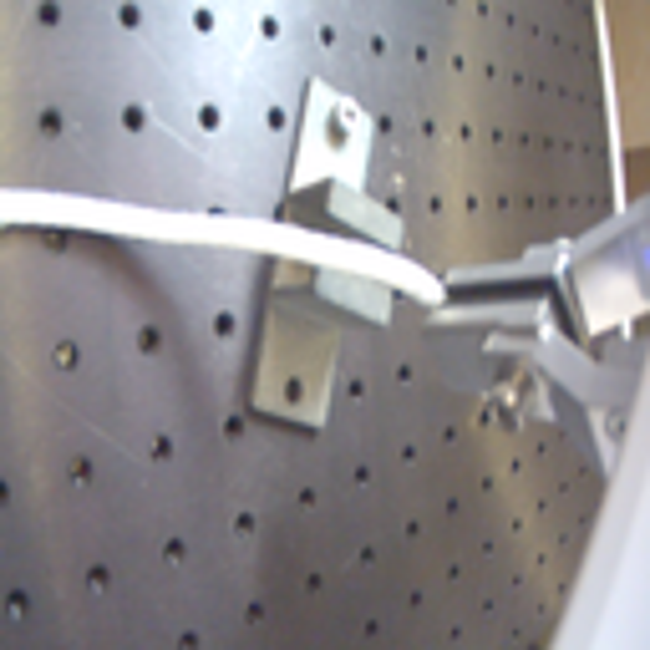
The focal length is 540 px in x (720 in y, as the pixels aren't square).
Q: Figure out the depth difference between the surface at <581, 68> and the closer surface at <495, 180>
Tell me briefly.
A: Roughly 0.060 metres farther from the camera.
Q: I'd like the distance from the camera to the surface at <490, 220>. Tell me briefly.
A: About 0.240 metres from the camera.
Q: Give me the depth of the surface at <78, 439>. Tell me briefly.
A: Depth: 0.135 metres.
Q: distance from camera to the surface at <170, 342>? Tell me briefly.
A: Its depth is about 0.151 metres.
